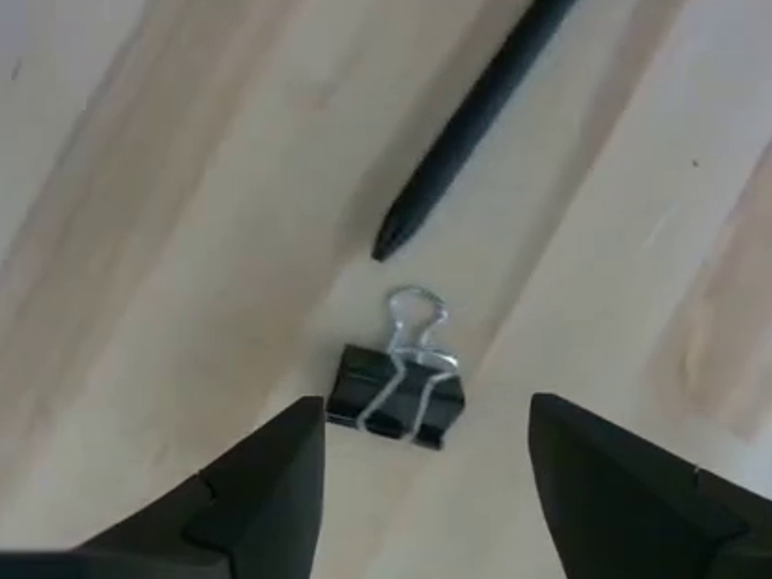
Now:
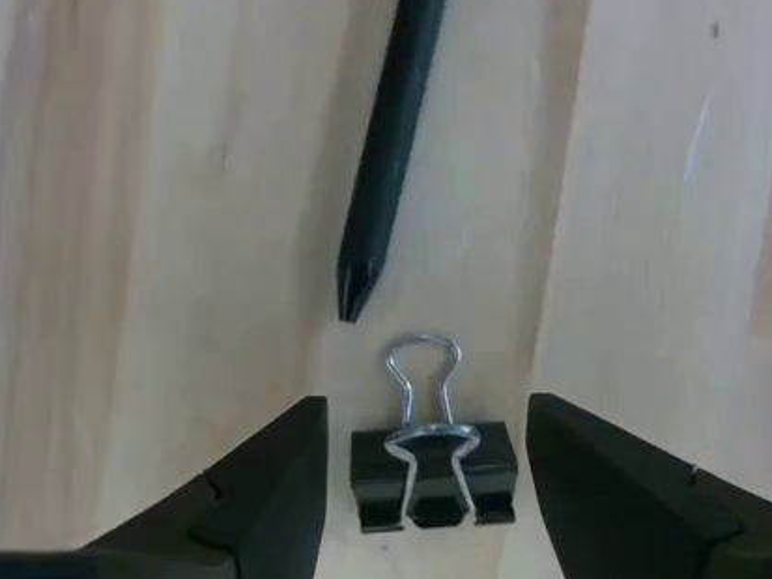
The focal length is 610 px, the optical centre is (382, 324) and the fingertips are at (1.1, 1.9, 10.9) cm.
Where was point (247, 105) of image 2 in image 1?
[362, 62]
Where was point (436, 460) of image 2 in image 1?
[416, 378]
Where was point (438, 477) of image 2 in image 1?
[408, 393]
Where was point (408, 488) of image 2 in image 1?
[381, 396]
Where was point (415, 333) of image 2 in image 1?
[419, 287]
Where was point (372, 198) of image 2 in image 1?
[429, 176]
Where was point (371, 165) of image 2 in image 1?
[439, 150]
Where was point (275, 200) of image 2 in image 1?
[354, 146]
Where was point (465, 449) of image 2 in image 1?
[441, 376]
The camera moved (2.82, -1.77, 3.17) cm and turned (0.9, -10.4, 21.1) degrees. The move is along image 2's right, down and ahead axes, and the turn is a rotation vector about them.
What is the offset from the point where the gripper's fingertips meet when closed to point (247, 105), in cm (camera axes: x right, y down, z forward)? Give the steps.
Match in image 1: (362, 62)
Lens distortion: small
Corrected for the turn = (362, 62) rotated by (-0.9, 10.4, -21.1) degrees = (380, 78)
Shift in x = 380 - 247 = 133 px
Pixels from centre = 380 - 382 = -2 px
Depth = (focal length * move right - pixels from centre * move ahead) / shift = (610 * 2.82 - (-2) * 3.17) / 133 = (1720.2 - (-6.34)) / 133 = 1726.54 / 133 = 13.0 cm
Right of the camera = (x - centre x) * depth / focal length = (247 - 382) * 13.0 / 610 = -2.9 cm
Down from the camera = (y - centre y) * depth / focal length = (105 - 324) * 13.0 / 610 = -4.7 cm
From the fingertips = (right, down, depth) - fingertips = (-2.9, -4.7, 13.0) - (1.1, 1.9, 10.9) = (-4.0, -6.6, 2.1) cm
Is that point where the fingertips would close? no
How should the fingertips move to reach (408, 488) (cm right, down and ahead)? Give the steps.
Match in image 1: (381, 396)
Lens distortion: small
Corrected for the turn = (381, 396) rotated by (-0.9, 10.4, -21.1) degrees = (519, 382)
Shift in x = 519 - 408 = 111 px
Pixels from centre = 519 - 382 = 137 px
Depth = (focal length * move right - pixels from centre * move ahead) / shift = (610 * 2.82 - 137 * 3.17) / 111 = (1720.2 - 434.29) / 111 = 1285.91 / 111 = 11.6 cm
Right of the camera = (x - centre x) * depth / focal length = (408 - 382) * 11.6 / 610 = 0.5 cm
Down from the camera = (y - centre y) * depth / focal length = (488 - 324) * 11.6 / 610 = 3.1 cm
From the fingertips = (right, down, depth) - fingertips = (0.5, 3.1, 11.6) - (1.1, 1.9, 10.9) = (-0.6, 1.2, 0.7) cm
Is that point where the fingertips would close? maybe
